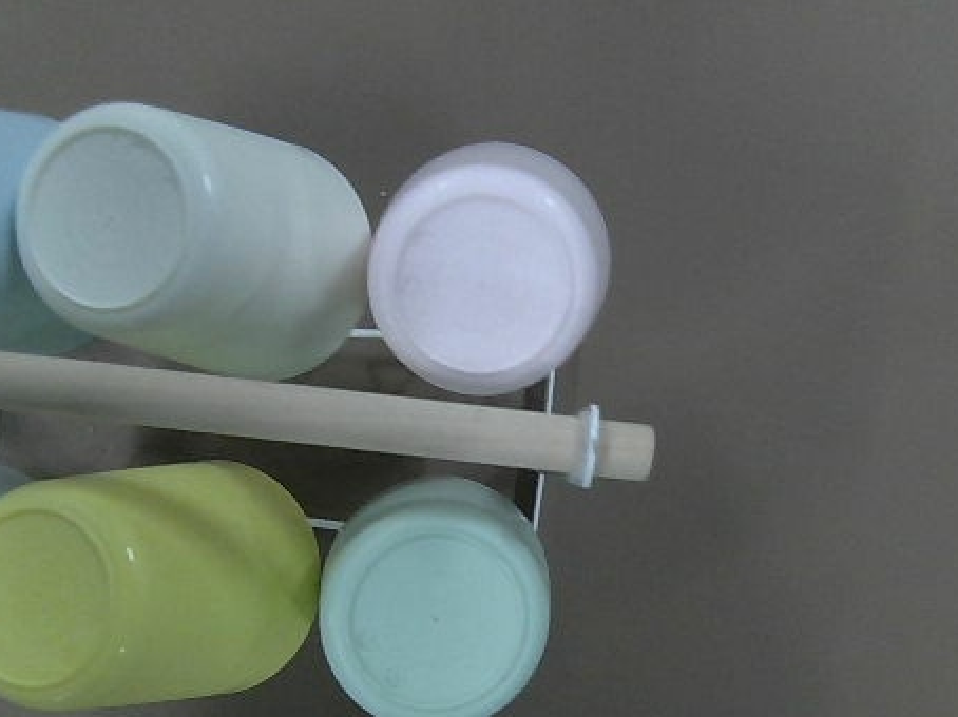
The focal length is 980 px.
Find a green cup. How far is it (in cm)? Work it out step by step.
Pixel: (131, 587)
Edges: (121, 472), (146, 700)
Apparent size = sqrt((146 - 121)^2 + (700 - 472)^2) = 229 px
Physical size ≈ 6.0 cm
Depth = focal length * physical size / apparent size = 980 * 6.0 / 229 = 25.7 cm
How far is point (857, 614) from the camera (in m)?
0.415
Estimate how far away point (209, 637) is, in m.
0.262
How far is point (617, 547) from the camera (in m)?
0.408
